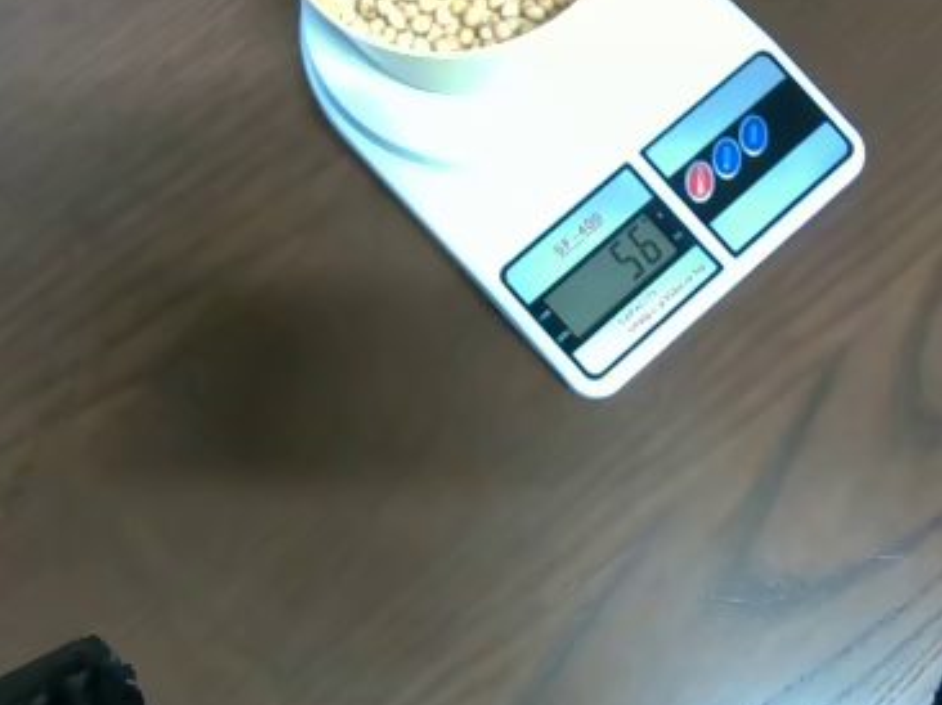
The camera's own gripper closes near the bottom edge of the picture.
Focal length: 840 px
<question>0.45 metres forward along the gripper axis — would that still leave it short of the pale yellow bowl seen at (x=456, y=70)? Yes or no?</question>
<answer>No.</answer>
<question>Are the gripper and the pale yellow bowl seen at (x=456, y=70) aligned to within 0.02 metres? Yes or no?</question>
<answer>No.</answer>
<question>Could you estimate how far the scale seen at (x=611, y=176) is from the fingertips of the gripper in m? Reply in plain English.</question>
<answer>The Euclidean distance from the gripper fingertips to the scale seen at (x=611, y=176) is 0.257 metres.</answer>
